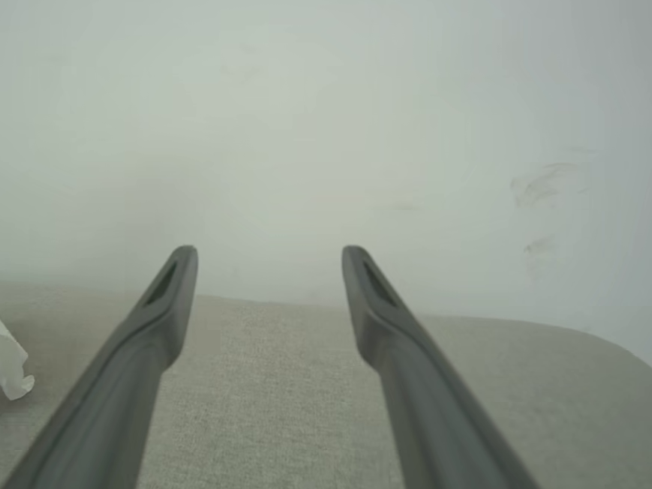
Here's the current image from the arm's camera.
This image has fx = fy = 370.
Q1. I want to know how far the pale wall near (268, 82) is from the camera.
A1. Close to 49.5 cm.

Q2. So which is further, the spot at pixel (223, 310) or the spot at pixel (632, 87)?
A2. The spot at pixel (632, 87) sits farther back.

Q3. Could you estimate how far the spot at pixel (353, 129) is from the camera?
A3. Depth: 52.2 cm.

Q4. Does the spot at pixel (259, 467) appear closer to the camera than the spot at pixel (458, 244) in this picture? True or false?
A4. true

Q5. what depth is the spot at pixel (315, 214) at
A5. Estimated at 56.6 cm.

